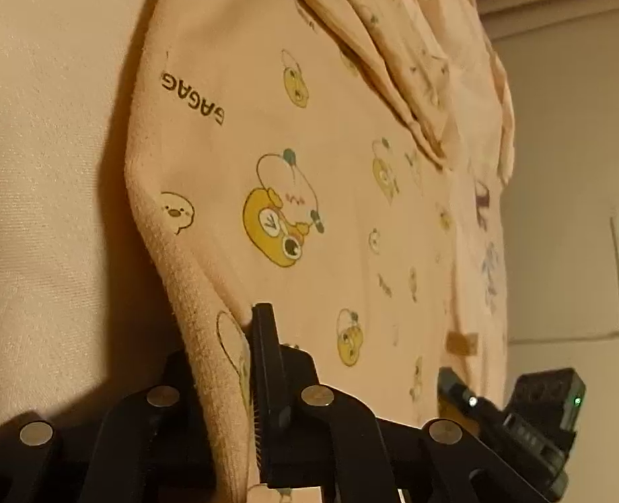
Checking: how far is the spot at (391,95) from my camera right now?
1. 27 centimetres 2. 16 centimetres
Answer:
1.
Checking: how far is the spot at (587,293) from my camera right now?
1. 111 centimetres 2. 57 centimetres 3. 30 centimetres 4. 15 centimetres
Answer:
1.
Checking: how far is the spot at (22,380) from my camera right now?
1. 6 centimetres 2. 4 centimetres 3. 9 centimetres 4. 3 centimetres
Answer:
1.
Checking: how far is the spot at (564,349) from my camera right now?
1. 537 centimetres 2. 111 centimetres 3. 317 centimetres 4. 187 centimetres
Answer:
2.
